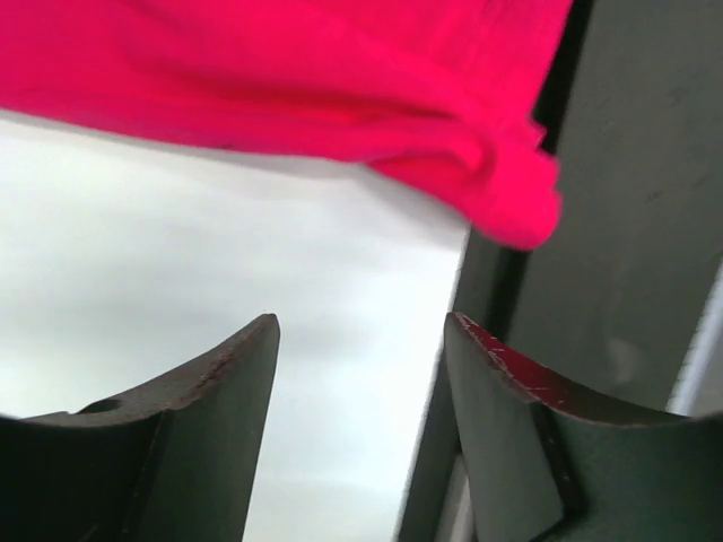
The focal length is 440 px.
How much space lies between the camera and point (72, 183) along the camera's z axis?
198mm

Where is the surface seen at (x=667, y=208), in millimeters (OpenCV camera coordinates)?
(162, -36, 235)

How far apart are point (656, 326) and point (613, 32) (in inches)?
6.34

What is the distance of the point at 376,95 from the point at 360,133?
1.7cm

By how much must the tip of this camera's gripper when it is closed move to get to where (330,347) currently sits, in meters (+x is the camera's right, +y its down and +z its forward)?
(-0.017, 0.021, 0.084)

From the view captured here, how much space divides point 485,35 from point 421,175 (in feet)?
0.233

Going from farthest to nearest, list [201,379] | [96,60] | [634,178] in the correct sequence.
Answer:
[634,178]
[96,60]
[201,379]

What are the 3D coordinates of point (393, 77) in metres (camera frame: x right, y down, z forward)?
(0.012, -0.085, 0.188)

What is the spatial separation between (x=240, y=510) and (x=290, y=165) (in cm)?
14.8

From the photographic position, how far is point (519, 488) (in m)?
0.081

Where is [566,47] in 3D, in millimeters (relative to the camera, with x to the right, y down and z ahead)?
(96, -109, 210)

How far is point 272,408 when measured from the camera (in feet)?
0.779

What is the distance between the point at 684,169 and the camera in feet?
0.756

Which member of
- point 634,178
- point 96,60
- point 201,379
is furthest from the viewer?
point 634,178

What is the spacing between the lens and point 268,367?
136 millimetres

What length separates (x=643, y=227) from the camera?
0.236 meters

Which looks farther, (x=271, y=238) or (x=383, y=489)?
(x=383, y=489)

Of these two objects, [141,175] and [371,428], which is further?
[371,428]

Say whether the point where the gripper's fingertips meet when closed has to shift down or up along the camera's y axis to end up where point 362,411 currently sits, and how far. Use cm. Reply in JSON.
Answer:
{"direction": "down", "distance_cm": 5.8}

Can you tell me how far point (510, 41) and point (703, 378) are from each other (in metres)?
0.233

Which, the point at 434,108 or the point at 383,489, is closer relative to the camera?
the point at 434,108

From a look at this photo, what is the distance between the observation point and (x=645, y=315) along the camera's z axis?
0.251 m

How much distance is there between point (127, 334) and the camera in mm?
218

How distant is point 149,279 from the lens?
0.699 ft

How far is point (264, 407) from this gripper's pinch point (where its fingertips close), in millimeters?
40

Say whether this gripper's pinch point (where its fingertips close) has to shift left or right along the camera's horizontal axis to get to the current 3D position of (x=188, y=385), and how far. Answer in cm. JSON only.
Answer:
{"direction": "left", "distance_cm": 3.3}
